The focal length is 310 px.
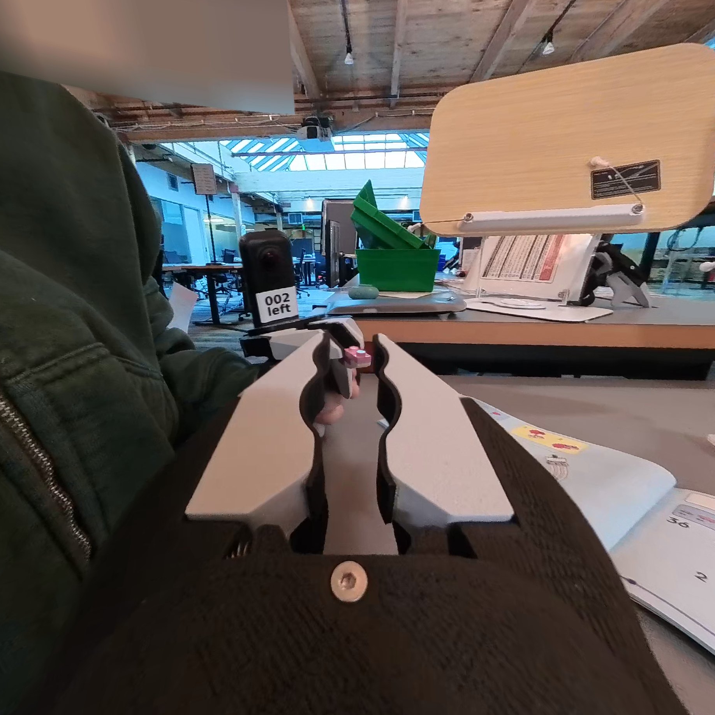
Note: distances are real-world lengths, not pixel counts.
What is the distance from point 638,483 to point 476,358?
10.52 inches

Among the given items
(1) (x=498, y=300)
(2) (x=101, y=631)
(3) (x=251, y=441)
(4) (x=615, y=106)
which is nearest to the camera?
(2) (x=101, y=631)

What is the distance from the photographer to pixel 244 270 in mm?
284

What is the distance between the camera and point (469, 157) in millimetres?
477

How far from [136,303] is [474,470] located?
0.26 meters

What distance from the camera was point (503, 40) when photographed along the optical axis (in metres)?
3.67

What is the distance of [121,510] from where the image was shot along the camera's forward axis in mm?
150

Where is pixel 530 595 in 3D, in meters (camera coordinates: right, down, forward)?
(0.027, 0.037, 0.048)

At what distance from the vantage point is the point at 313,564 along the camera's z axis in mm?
51

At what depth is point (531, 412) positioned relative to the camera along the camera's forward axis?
34.5 cm

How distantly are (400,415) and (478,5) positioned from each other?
17.061ft

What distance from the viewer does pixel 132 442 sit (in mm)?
161

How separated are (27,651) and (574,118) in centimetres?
66.8

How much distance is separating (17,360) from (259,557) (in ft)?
0.46

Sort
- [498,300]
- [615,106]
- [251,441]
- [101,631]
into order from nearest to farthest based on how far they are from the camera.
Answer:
[101,631] → [251,441] → [615,106] → [498,300]

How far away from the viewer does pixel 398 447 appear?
0.08m

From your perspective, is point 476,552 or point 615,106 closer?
point 476,552

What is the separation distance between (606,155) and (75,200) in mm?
566

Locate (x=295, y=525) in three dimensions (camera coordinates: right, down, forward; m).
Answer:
(-0.015, 0.040, 0.074)

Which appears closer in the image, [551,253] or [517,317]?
[517,317]

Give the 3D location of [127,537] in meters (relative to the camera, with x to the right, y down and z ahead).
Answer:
(-0.044, 0.035, 0.058)

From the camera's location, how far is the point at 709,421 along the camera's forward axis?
326 millimetres

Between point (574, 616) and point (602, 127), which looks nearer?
point (574, 616)
